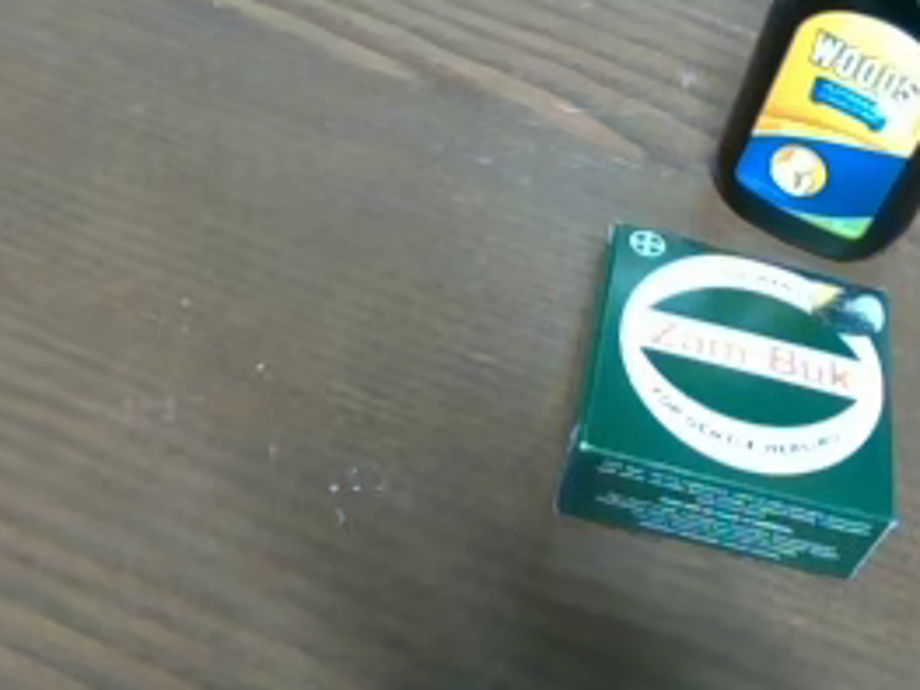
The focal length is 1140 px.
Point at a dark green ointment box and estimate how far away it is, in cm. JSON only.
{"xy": [732, 432], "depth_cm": 22.3}
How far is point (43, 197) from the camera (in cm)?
25.5
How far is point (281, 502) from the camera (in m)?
0.225
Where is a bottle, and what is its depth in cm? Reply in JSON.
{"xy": [872, 78], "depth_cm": 25.0}
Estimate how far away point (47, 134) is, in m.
0.265
